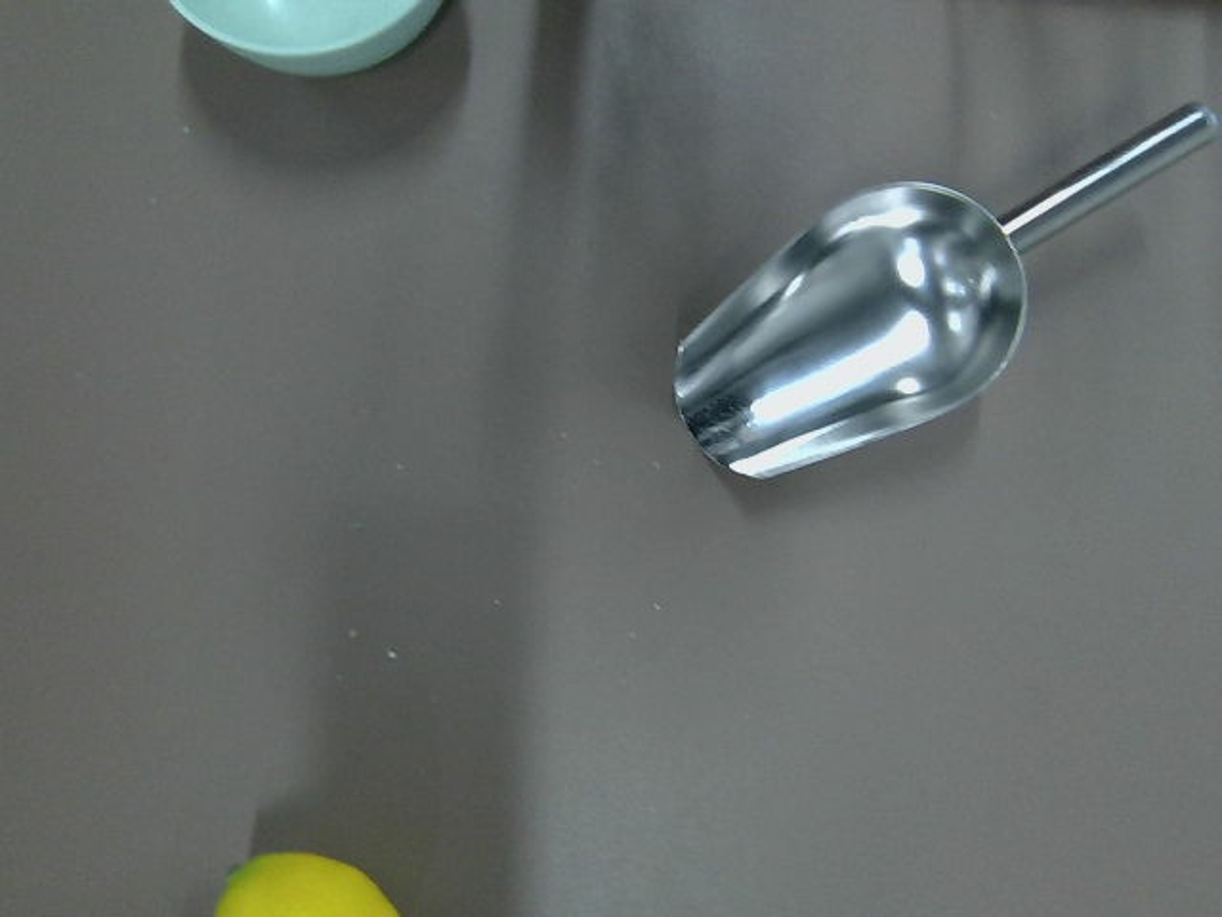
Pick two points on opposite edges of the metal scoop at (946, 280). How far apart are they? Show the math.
Physical size ≈ 20.1 cm
Endpoints: (681, 413), (1127, 190)
Size in pixels = √((1127 - 681)² + (413 - 190)²) = 499 px
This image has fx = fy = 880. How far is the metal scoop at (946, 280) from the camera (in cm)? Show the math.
Depth = focal length × physical size / size in pixels = 880 × 20.1 / 499 = 35.4 cm
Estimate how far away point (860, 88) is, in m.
0.403
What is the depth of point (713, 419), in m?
0.378
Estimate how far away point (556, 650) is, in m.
0.383
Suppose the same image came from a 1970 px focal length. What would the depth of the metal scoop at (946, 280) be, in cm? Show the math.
Depth = focal length × physical size / size in pixels = 1970 × 20.1 / 499 = 79.4 cm
